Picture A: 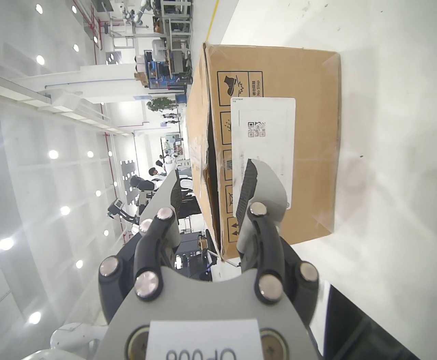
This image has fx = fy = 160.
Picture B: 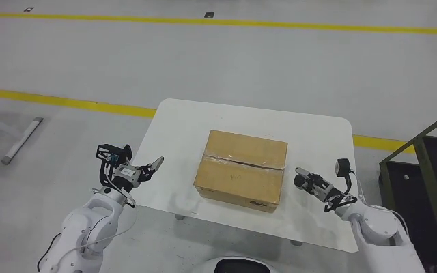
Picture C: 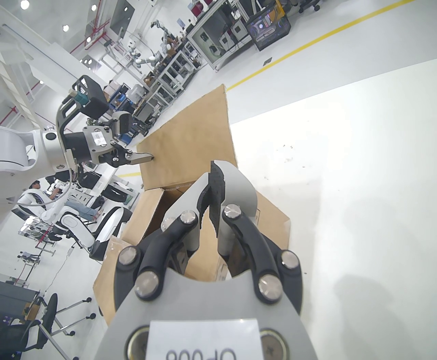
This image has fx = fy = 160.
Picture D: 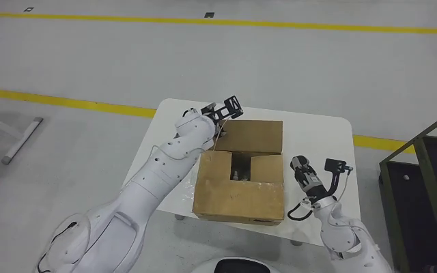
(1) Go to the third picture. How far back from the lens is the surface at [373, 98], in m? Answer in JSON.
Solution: {"estimate_m": 0.284}
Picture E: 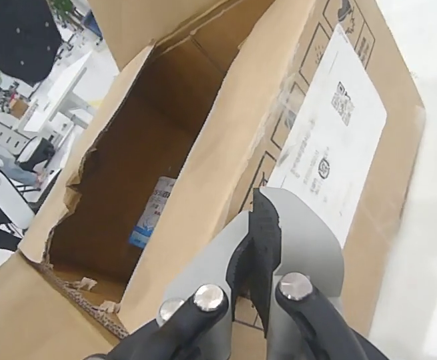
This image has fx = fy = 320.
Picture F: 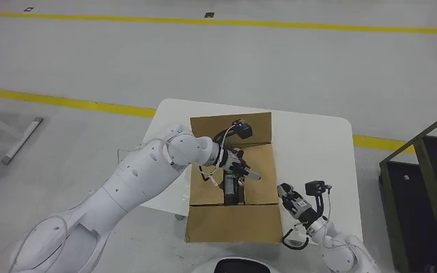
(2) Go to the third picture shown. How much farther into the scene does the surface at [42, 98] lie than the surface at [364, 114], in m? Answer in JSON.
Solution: {"estimate_m": 4.626}
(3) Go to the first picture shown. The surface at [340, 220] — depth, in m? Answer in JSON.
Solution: {"estimate_m": 0.199}
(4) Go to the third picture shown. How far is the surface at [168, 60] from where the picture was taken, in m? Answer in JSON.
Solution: {"estimate_m": 4.287}
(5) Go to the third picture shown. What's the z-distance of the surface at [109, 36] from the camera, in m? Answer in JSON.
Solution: {"estimate_m": 5.032}
